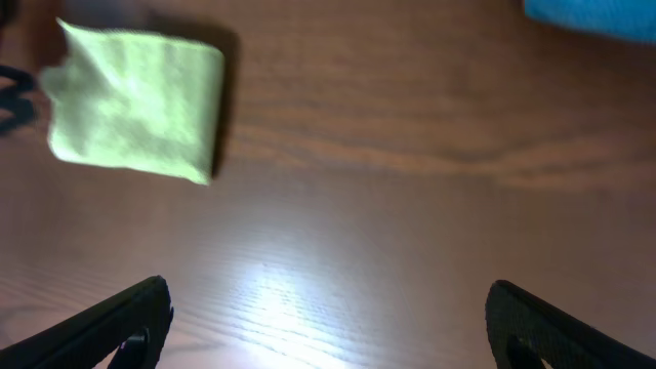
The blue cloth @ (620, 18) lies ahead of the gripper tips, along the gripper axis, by 17 cm.
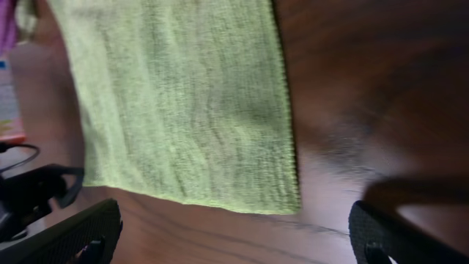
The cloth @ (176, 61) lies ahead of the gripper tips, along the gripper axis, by 9 cm.
